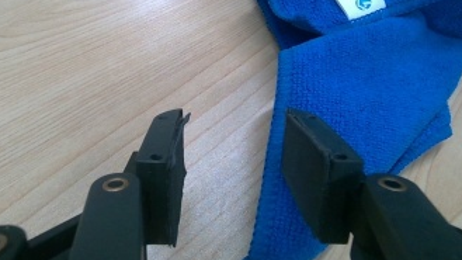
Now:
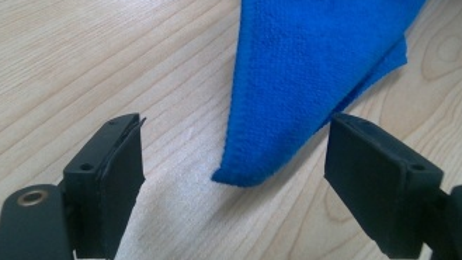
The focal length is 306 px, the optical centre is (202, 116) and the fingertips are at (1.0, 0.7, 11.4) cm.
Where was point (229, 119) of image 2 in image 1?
[261, 193]
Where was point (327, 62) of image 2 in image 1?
[366, 141]
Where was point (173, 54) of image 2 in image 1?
[205, 113]
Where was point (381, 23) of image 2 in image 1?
[422, 93]
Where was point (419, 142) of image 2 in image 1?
out of view
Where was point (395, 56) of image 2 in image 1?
[438, 128]
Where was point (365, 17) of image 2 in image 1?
[406, 86]
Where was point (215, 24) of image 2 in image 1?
[248, 81]
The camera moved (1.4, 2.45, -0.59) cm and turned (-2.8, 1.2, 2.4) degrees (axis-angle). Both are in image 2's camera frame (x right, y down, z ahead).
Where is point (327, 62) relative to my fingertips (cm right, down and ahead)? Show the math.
In image 1: (366, 141)
Lens distortion: small
Without the rotation = (366, 141) rotated by (2.8, -1.2, -2.4) degrees = (358, 119)
Parallax in y = 119 - 62 = 57 px
Pixels from centre = 119 - 116 = 3 px
Depth = (focal length * move down - pixels from centre * move ahead) / parallax = (306 * 2.45 - 3 * (-0.59)) / 57 = (749.7 - (-1.77)) / 57 = 751.47 / 57 = 13.2 cm
Right of the camera = (x - centre x) * depth / focal length = (327 - 202) * 13.2 / 306 = 5.4 cm
Down from the camera = (y - centre y) * depth / focal length = (62 - 116) * 13.2 / 306 = -2.3 cm
From the fingertips = (right, down, depth) - fingertips = (5.4, -2.3, 13.2) - (1.0, 0.7, 11.4) = (4.4, -3.0, 1.8) cm
Is that point where the fingertips would close? no
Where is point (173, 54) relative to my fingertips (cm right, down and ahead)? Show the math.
In image 1: (205, 113)
Lens distortion: small
Without the rotation = (205, 113) rotated by (2.8, -1.2, -2.4) degrees = (198, 98)
Parallax in y = 98 - 54 = 44 px
Pixels from centre = 98 - 116 = -18 px
Depth = (focal length * move down - pixels from centre * move ahead) / parallax = (306 * 2.45 - (-18) * (-0.59)) / 44 = (749.7 - 10.62) / 44 = 739.08 / 44 = 16.8 cm
Right of the camera = (x - centre x) * depth / focal length = (173 - 202) * 16.8 / 306 = -1.6 cm
Down from the camera = (y - centre y) * depth / focal length = (54 - 116) * 16.8 / 306 = -3.4 cm
From the fingertips = (right, down, depth) - fingertips = (-1.6, -3.4, 16.8) - (1.0, 0.7, 11.4) = (-2.6, -4.1, 5.4) cm
Is that point where the fingertips would close? no
